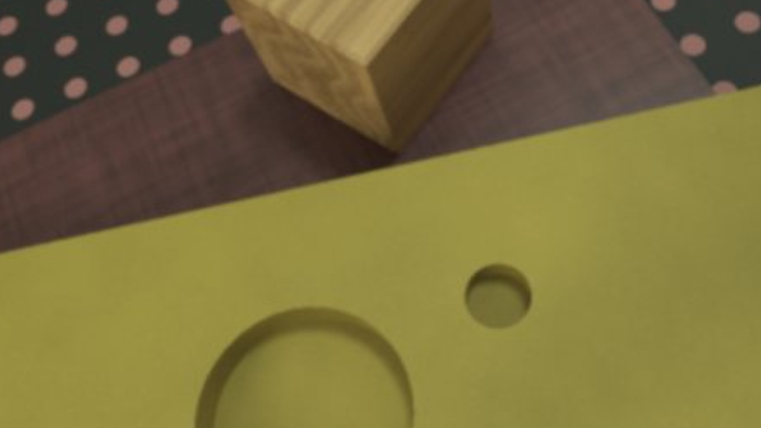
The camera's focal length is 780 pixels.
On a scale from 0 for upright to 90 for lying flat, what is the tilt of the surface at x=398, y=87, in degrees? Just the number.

0

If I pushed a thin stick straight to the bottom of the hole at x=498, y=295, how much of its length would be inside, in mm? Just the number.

7

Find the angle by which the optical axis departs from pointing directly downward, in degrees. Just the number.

25

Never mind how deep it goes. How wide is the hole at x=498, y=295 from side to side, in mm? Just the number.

13

